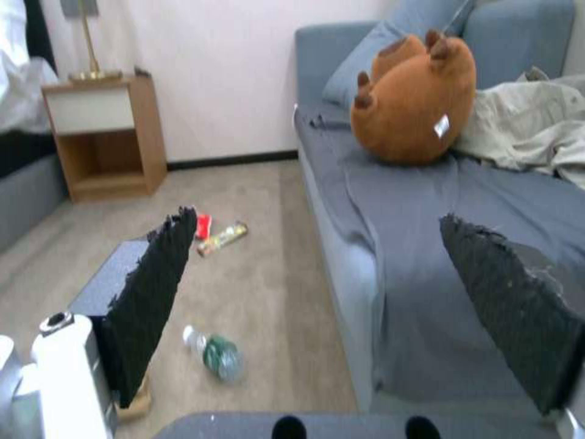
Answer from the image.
Give the depth of the point at (x=276, y=152) relative to the camera. Measure in m.
1.91

Give the depth of the point at (x=301, y=231) relative to the camera. Measure in m.
1.22

Give the depth of the point at (x=115, y=83) relative to the camera. Measure in m.
1.39

